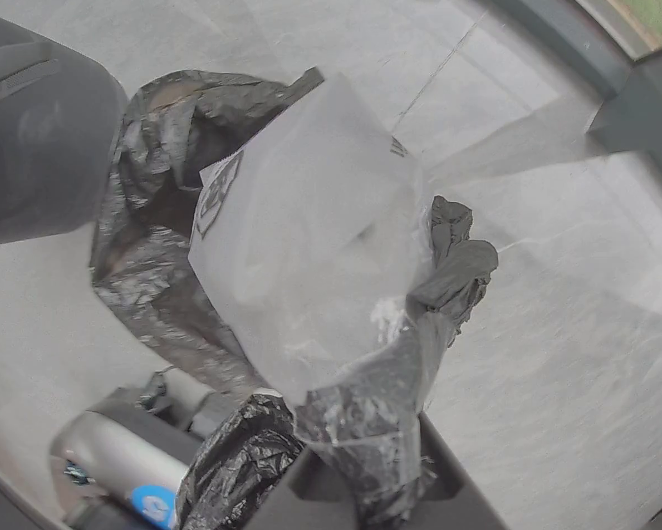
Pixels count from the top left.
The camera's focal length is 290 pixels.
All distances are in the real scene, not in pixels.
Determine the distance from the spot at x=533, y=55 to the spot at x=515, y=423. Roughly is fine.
About 27 inches, straight-line.
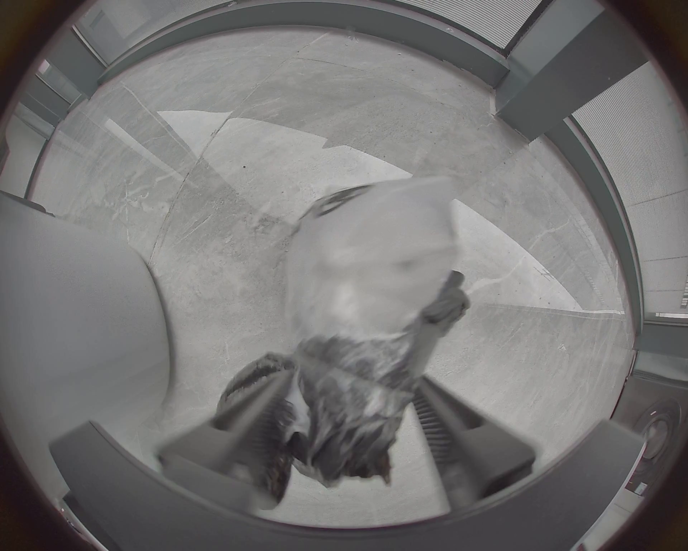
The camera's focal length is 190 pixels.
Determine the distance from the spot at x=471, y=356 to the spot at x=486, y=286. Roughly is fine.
About 3 inches, straight-line.
